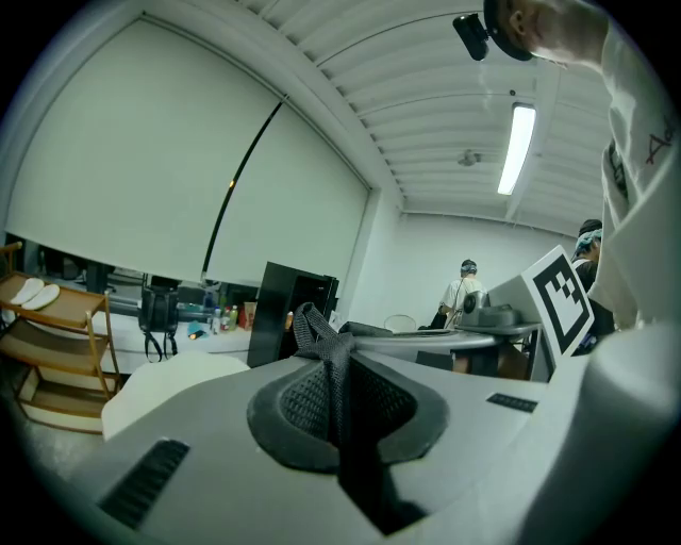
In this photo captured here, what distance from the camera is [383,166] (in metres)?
2.093

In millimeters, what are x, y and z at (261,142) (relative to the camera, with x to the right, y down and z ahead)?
(-668, -1064, 1044)

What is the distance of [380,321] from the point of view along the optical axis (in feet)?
9.444

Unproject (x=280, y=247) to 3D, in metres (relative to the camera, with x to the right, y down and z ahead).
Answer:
(-0.566, -0.207, 1.423)

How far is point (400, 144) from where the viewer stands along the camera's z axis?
65.90 inches

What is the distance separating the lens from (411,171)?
2.112m

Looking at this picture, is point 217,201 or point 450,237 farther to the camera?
point 450,237

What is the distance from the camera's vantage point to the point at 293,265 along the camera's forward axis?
157.4 centimetres

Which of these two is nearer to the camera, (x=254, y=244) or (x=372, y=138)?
(x=254, y=244)

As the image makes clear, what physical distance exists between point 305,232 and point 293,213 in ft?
0.799

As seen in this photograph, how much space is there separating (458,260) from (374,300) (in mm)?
1621

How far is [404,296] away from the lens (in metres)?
2.764

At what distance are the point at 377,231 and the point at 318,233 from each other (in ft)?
3.418

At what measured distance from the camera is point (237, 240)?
1.110m

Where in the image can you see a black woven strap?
(318, 334)

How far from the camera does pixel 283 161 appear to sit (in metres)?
1.251

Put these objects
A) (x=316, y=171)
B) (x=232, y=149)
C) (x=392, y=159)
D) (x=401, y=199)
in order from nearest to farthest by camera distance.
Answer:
1. (x=232, y=149)
2. (x=316, y=171)
3. (x=392, y=159)
4. (x=401, y=199)

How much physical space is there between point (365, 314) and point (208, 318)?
2.127 m
